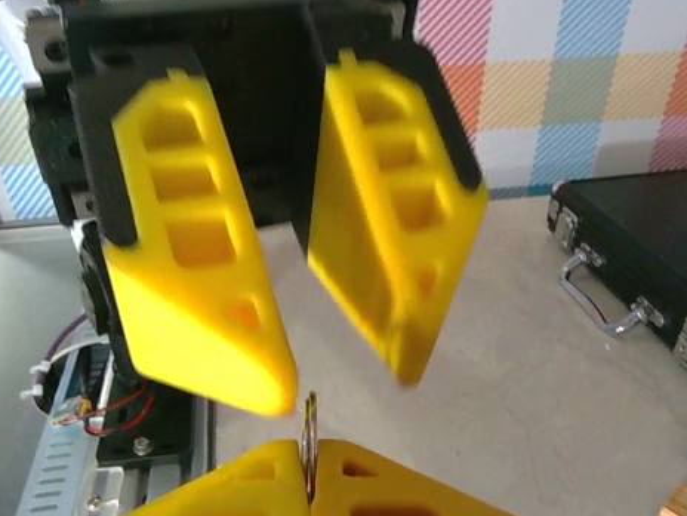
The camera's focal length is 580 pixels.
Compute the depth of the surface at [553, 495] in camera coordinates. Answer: About 0.402 m.
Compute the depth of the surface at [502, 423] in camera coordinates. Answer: About 0.455 m.
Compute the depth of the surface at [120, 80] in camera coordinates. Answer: About 0.111 m.
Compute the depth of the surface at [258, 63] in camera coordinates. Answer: About 0.136 m.
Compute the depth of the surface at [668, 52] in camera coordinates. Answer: About 0.772 m.
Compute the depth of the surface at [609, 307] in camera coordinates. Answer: About 0.573 m.
